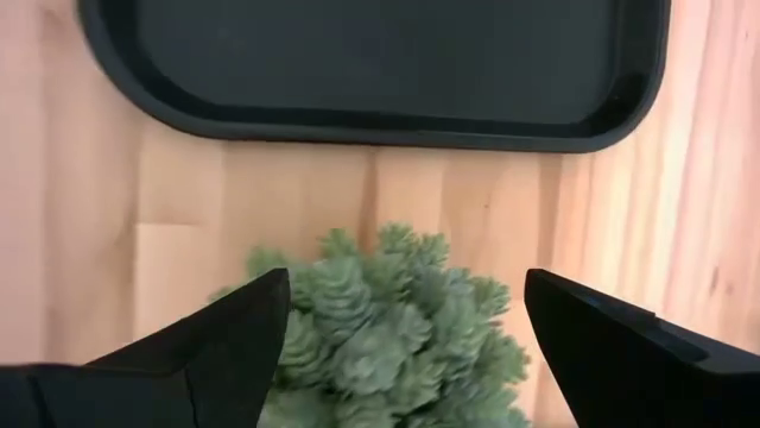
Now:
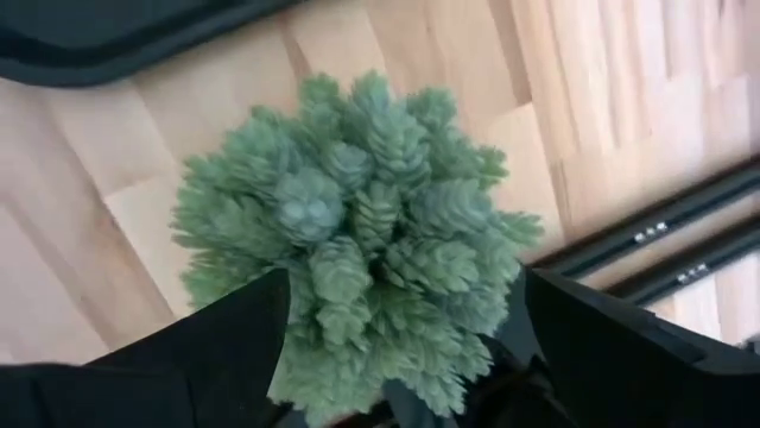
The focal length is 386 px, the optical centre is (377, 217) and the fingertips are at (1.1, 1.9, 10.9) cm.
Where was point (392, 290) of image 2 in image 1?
out of view
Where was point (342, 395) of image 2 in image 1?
out of view
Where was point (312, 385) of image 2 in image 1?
out of view
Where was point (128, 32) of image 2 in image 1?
[243, 107]
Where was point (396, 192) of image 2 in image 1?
[442, 370]
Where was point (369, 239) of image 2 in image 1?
[400, 405]
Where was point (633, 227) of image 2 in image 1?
out of view
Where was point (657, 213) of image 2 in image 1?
out of view
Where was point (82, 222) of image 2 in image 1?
[105, 238]
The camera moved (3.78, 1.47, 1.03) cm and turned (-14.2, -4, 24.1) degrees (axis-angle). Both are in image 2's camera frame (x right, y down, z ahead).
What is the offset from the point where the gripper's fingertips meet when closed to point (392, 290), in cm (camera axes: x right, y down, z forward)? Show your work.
Match in image 1: out of view, so can't triangulate
Depth by eye ≈ 13.1 cm
Right of the camera = (x - centre x) · depth / focal length = (392 - 377) · 13.1 / 386 = 0.5 cm
Down from the camera = (y - centre y) · depth / focal length = (290 - 217) · 13.1 / 386 = 2.5 cm
From the fingertips = (right, down, depth) - fingertips = (0.5, 2.5, 13.1) - (1.1, 1.9, 10.9) = (-0.6, 0.6, 2.2) cm
Between the fingers? no
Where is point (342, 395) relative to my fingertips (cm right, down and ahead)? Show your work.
Match in image 1: out of view, so can't triangulate
Depth by eye ≈ 13.0 cm
Right of the camera = (x - centre x) · depth / focal length = (342 - 377) · 13.0 / 386 = -1.2 cm
Down from the camera = (y - centre y) · depth / focal length = (395 - 217) · 13.0 / 386 = 6.0 cm
From the fingertips = (right, down, depth) - fingertips = (-1.2, 6.0, 13.0) - (1.1, 1.9, 10.9) = (-2.3, 4.1, 2.1) cm
Between the fingers? no
